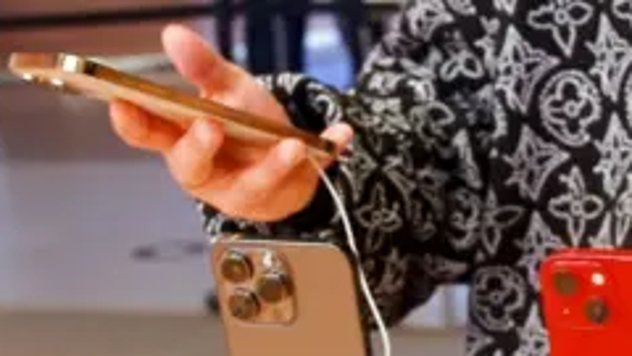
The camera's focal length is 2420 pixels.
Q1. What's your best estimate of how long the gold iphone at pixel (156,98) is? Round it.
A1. approximately 6 inches

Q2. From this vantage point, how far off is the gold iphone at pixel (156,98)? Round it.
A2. approximately 46 inches

